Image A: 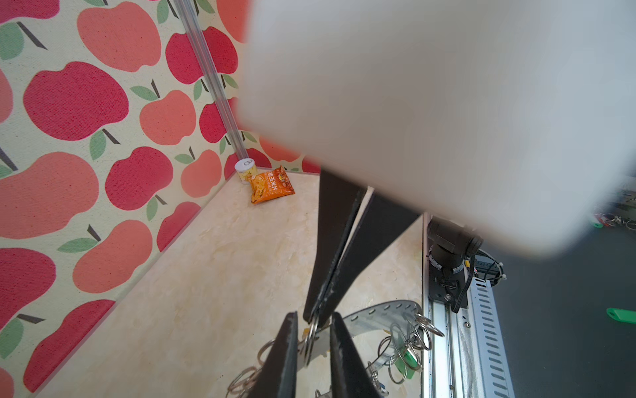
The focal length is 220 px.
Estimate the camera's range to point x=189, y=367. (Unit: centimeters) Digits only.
44.3

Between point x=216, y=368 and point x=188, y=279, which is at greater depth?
point x=188, y=279

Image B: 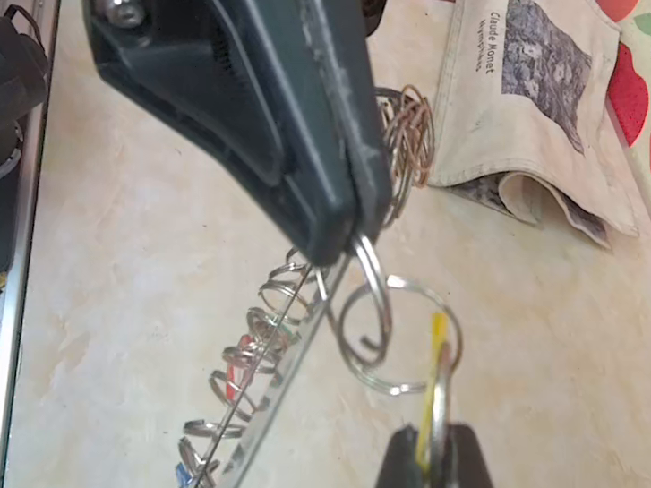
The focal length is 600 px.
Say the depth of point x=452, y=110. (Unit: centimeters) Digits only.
69.6

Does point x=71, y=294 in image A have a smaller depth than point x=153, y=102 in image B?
No

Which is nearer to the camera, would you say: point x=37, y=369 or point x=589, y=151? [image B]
point x=37, y=369

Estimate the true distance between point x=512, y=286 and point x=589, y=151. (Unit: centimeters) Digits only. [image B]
21.2

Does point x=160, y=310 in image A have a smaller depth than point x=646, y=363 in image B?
Yes

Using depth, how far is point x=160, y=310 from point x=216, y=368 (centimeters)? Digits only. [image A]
21.7

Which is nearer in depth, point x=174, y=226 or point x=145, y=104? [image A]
point x=145, y=104

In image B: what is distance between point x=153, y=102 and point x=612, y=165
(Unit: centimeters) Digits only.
77.8

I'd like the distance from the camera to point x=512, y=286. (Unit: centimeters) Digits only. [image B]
65.9

